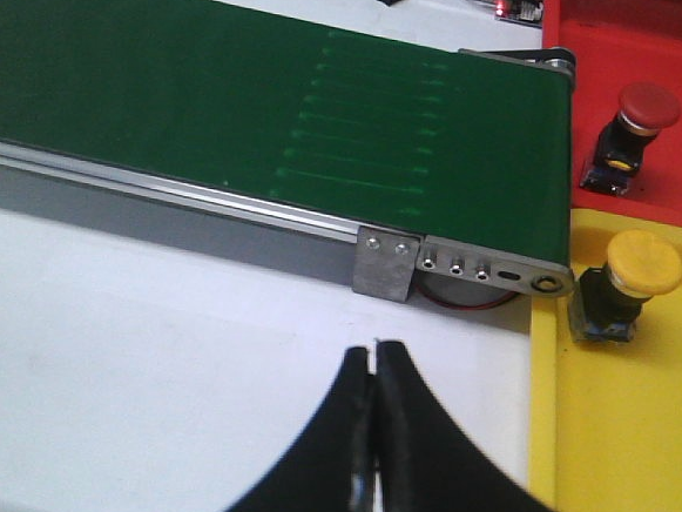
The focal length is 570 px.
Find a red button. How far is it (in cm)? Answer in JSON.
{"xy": [648, 105], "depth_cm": 36.1}
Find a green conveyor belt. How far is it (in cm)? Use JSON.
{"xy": [262, 105], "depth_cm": 34.3}
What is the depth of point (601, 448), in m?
0.313
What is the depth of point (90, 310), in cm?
33.6
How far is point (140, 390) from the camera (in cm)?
31.3
